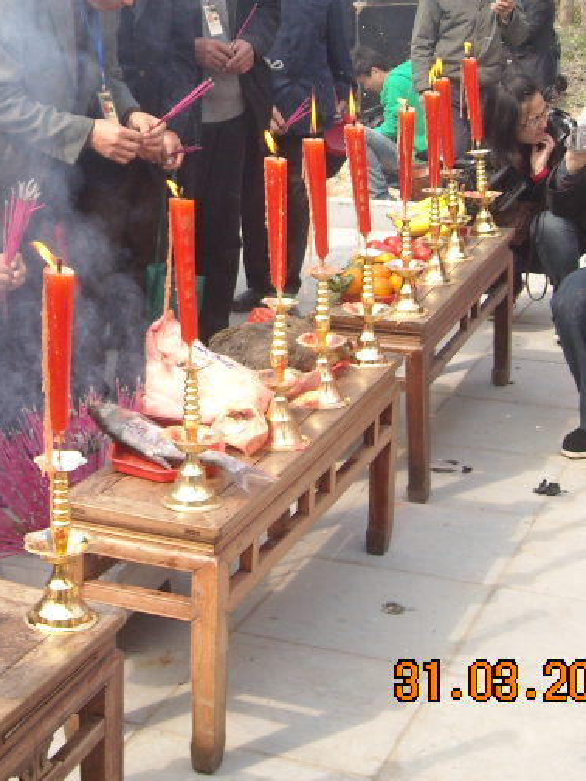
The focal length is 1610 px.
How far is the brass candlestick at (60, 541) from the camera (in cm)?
251.0
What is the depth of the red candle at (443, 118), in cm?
503.0
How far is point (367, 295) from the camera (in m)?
3.846
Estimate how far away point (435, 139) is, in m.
4.579
